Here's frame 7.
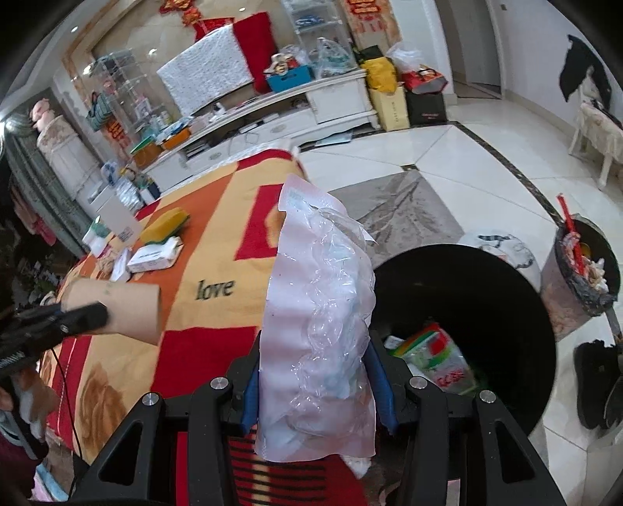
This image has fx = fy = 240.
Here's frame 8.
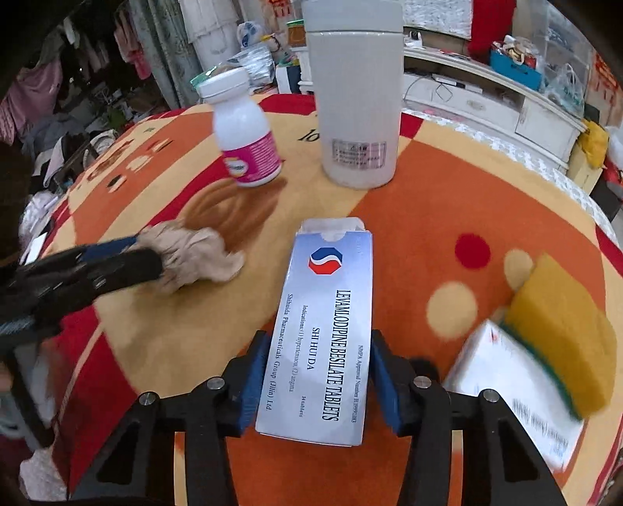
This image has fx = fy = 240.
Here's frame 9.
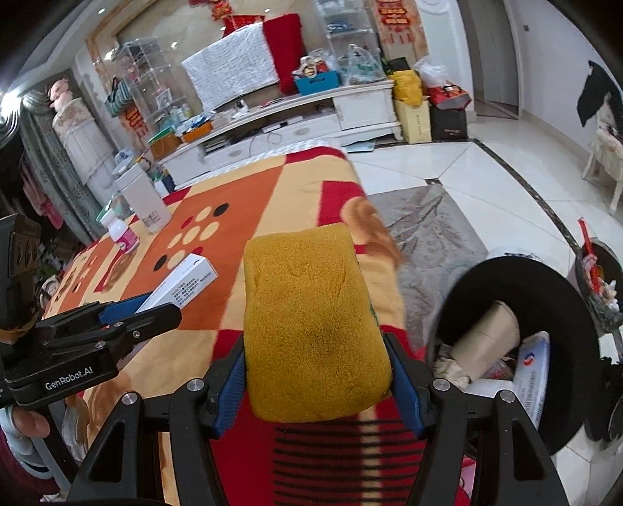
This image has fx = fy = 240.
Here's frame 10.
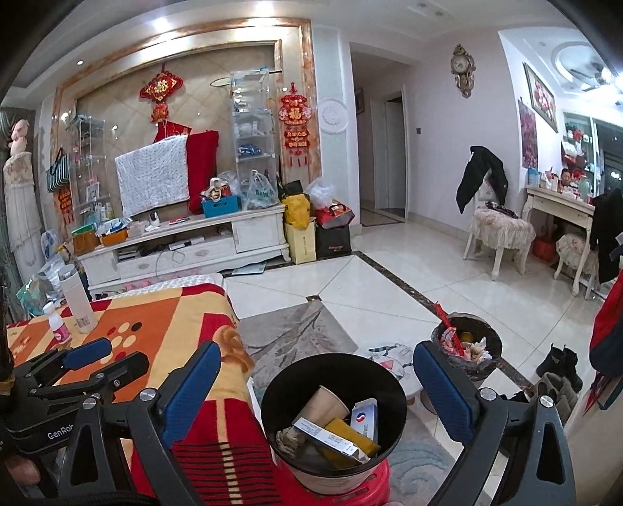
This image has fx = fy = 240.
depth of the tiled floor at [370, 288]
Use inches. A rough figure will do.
61 inches.

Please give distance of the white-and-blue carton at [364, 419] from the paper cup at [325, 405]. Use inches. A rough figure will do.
3 inches.

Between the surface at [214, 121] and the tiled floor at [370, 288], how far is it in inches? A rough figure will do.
78 inches.

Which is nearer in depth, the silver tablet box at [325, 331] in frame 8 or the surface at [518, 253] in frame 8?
The silver tablet box at [325, 331] in frame 8.

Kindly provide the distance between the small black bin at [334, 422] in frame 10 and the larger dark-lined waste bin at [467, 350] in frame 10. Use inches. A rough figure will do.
22 inches.

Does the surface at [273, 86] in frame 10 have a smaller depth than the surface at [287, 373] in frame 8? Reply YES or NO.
NO.

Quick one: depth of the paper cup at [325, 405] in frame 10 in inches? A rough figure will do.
14 inches.

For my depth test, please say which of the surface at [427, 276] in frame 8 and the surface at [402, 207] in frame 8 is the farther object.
The surface at [402, 207] in frame 8.

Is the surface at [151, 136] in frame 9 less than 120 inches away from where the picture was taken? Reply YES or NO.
YES.

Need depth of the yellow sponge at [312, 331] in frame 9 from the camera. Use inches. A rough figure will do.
4 inches.

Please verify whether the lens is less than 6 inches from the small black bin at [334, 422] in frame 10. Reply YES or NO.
NO.

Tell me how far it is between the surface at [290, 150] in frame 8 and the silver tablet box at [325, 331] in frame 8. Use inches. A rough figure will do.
8 inches.

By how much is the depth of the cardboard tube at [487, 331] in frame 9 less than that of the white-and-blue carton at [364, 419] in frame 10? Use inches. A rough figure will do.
5 inches.

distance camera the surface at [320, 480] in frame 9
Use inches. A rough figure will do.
4 inches.

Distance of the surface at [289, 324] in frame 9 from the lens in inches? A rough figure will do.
4 inches.

